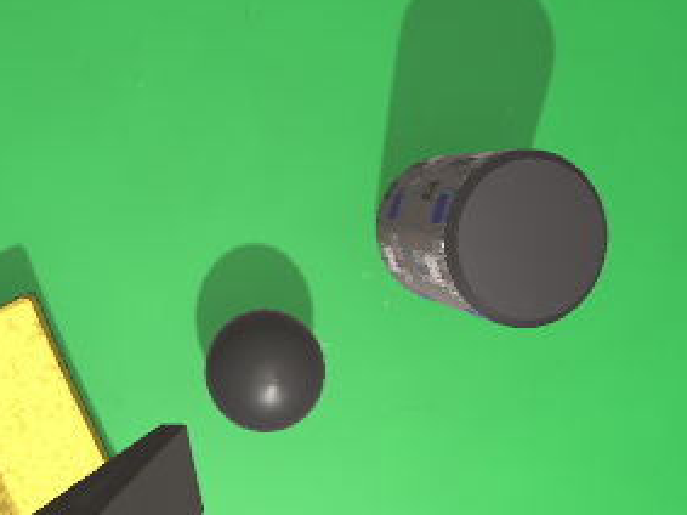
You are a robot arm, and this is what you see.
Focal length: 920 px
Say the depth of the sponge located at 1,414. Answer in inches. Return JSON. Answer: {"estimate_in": 15.6}
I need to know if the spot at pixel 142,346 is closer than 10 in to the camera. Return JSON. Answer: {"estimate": false}
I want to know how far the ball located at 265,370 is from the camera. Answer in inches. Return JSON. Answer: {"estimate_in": 15.7}
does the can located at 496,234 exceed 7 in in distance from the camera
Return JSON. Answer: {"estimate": true}
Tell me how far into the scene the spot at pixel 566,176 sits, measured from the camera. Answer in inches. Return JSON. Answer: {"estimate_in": 14.4}
